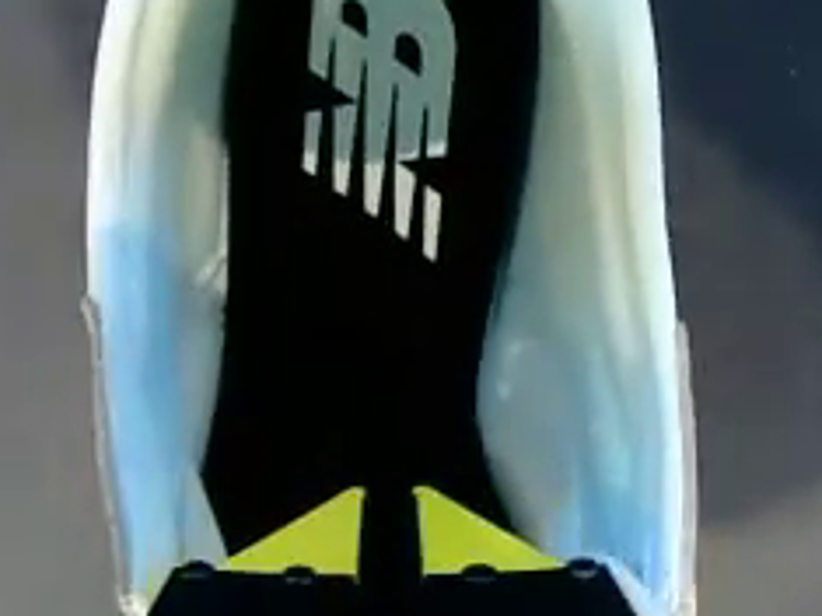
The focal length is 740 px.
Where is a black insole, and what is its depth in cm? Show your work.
Position in the image: (386, 1)
Opposite edges: (233, 196), (516, 212)
Span in the image = sqrt((516 - 233)^2 + (212 - 196)^2) = 283 px
True span: about 5.6 cm
Depth = focal length * true span / span in the image = 740 * 5.6 / 283 = 14.6 cm
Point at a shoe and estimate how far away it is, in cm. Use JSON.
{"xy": [379, 246], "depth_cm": 14.6}
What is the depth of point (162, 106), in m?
0.109
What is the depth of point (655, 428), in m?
0.099
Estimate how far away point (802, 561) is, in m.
0.215
